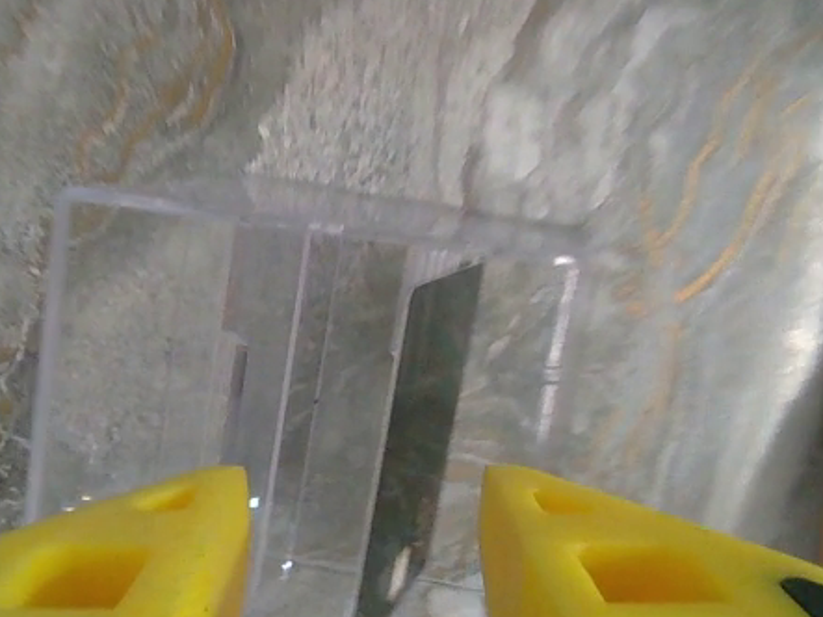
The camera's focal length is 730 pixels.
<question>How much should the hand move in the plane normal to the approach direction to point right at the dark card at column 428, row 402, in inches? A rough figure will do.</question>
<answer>1 inch to the right / 2 inches down</answer>
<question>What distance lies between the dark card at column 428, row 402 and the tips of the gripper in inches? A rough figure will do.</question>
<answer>4 inches</answer>
